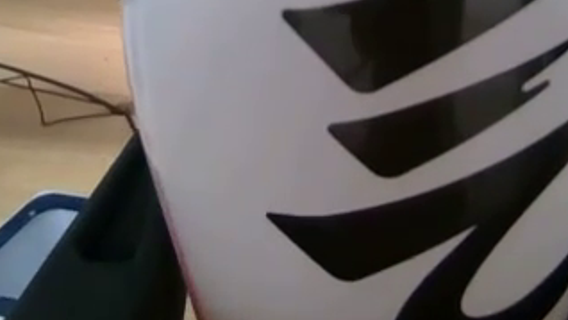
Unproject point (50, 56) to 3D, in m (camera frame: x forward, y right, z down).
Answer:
(0.725, -0.286, -0.129)

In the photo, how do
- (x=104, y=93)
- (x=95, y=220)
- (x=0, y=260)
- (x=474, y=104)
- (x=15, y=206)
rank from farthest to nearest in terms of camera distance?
(x=104, y=93)
(x=15, y=206)
(x=0, y=260)
(x=95, y=220)
(x=474, y=104)

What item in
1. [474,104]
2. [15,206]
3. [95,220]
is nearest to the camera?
[474,104]

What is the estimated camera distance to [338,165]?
2.50 inches

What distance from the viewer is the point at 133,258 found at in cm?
8.5

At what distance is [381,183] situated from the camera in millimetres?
64

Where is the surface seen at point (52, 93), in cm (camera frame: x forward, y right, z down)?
(71.9, -27.9, -8.1)

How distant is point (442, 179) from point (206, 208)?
0.094ft

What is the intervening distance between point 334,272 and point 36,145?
0.591 meters

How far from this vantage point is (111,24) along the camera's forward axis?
2.218 ft

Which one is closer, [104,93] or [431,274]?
[431,274]

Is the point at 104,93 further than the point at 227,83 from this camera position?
Yes

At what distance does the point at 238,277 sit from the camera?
0.077m

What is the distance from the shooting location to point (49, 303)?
77mm

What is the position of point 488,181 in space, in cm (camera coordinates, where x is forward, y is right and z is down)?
(6.4, 2.3, 0.2)

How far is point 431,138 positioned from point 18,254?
303 mm

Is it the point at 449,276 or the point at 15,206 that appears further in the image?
the point at 15,206

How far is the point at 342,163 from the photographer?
6.3 centimetres

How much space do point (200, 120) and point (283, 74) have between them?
1.2cm

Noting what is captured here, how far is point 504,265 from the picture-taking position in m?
0.070

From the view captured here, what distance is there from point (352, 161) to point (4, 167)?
1.851 ft

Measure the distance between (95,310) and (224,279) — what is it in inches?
0.63

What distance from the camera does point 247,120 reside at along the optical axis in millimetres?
63
